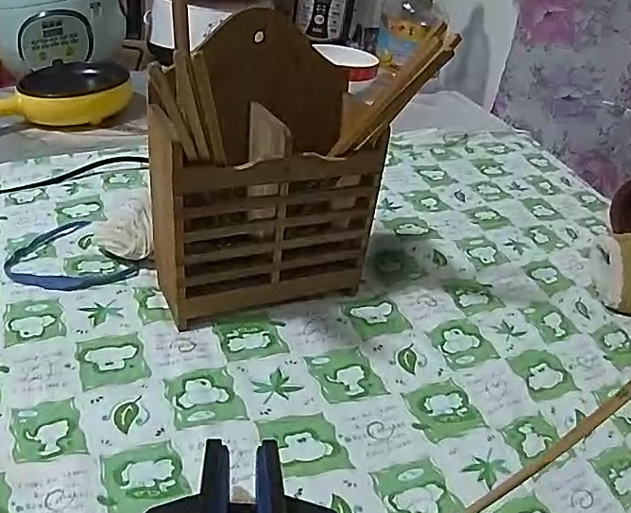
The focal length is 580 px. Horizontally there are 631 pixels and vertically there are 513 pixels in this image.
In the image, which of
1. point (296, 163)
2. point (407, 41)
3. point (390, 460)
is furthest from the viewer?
point (407, 41)

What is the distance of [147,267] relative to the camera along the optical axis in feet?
1.413

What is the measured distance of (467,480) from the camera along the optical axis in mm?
307

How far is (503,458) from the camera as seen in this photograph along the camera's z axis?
32.4 cm

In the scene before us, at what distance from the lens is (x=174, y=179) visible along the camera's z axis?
322 millimetres

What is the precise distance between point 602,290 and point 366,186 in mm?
254

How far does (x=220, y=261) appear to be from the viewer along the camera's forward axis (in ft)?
1.227

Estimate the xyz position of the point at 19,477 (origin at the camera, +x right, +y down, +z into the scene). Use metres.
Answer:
(-0.155, 0.116, 0.262)

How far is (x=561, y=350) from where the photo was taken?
1.356 ft

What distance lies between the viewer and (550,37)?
78.6 cm

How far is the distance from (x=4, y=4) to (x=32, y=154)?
14.86 inches

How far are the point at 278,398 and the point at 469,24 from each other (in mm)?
903

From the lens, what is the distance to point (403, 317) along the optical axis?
421 millimetres

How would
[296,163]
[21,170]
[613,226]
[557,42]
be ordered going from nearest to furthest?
[296,163] < [21,170] < [613,226] < [557,42]

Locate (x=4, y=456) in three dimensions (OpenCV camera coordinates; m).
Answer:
(-0.168, 0.107, 0.269)

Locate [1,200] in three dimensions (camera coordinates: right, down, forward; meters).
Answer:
(-0.287, -0.057, 0.480)

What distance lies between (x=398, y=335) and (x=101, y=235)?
236mm

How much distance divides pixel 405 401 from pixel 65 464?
0.207 m

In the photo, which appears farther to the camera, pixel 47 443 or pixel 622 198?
pixel 622 198

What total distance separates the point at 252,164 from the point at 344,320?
0.133 metres

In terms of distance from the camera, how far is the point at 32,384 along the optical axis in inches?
12.48

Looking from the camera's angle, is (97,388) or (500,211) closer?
(97,388)

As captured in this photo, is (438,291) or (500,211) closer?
(438,291)
